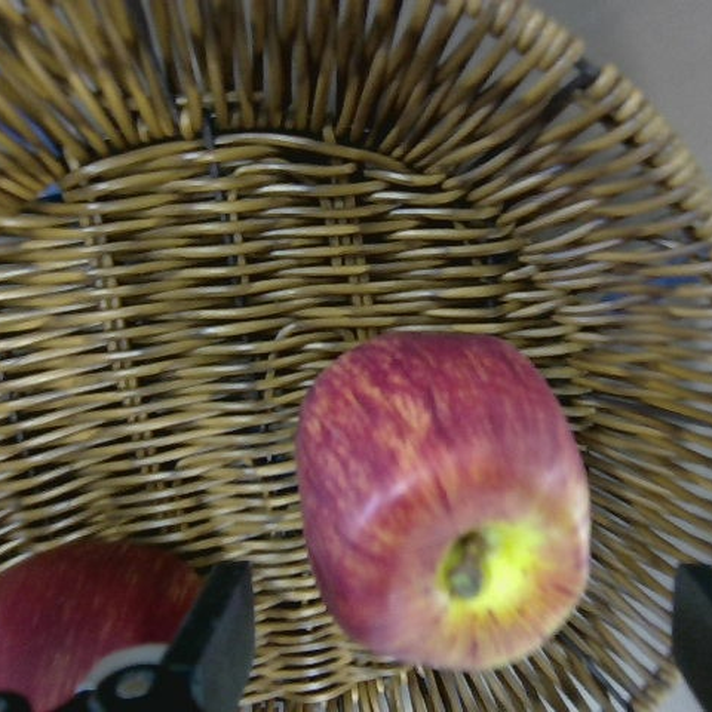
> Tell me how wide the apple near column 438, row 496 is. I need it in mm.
58
